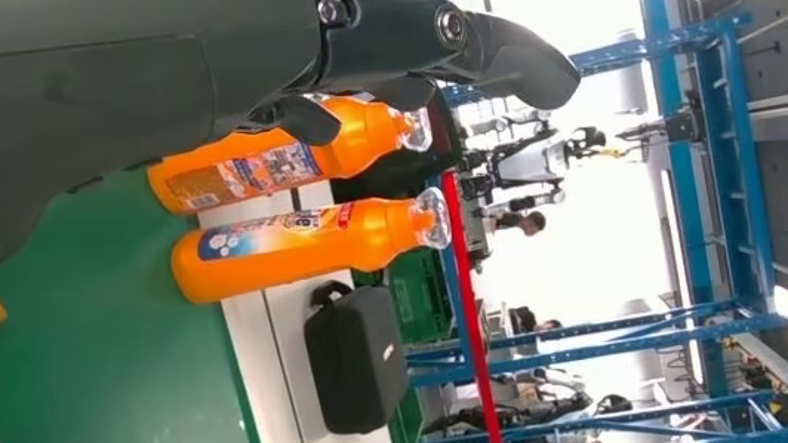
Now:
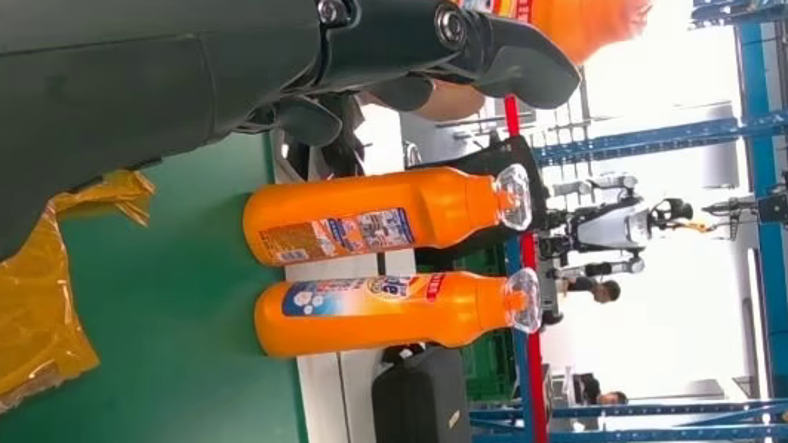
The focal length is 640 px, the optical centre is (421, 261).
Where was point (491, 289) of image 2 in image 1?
[399, 211]
